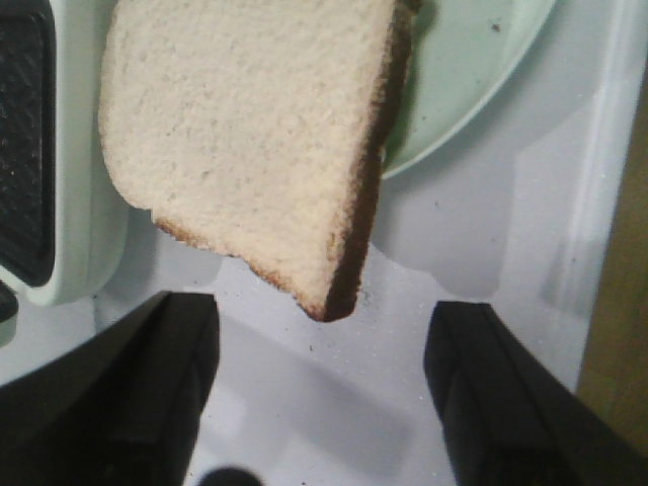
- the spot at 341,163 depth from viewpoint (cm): 14.5
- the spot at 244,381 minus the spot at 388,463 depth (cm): 4.5
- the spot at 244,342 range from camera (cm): 24.3
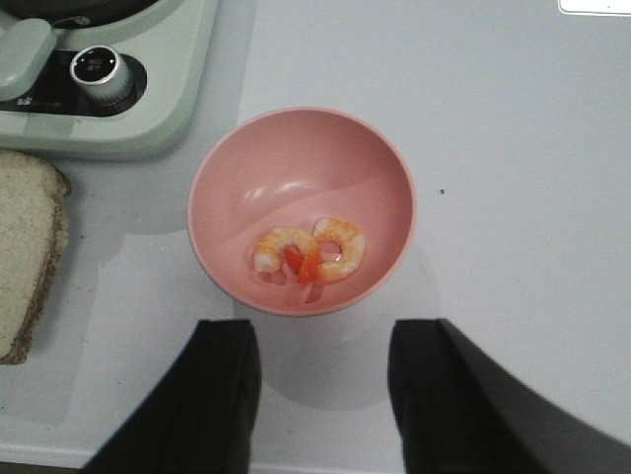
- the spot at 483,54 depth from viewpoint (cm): 39.8
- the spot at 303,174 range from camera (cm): 34.0
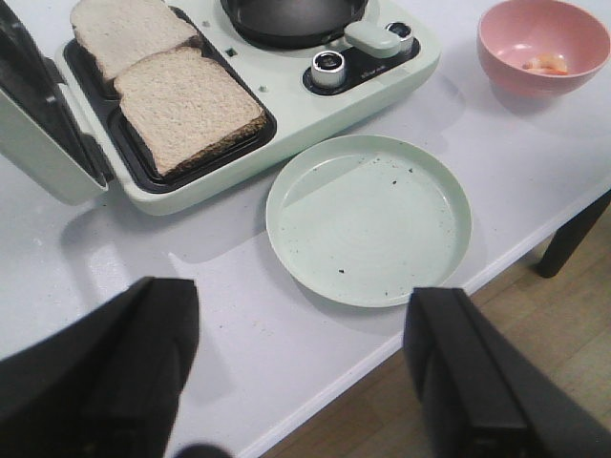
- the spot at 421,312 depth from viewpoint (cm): 10.2
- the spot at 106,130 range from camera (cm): 43.5
